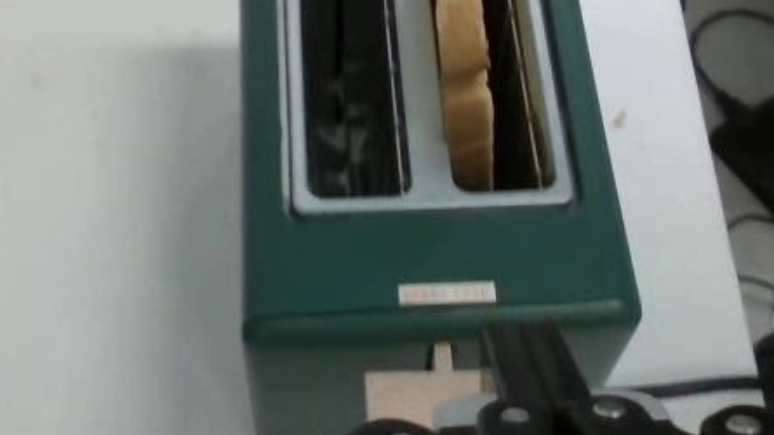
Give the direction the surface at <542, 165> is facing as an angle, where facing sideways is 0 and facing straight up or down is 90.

7°

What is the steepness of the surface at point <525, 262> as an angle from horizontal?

2°

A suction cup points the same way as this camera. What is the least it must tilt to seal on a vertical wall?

59°

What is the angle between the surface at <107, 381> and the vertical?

90°

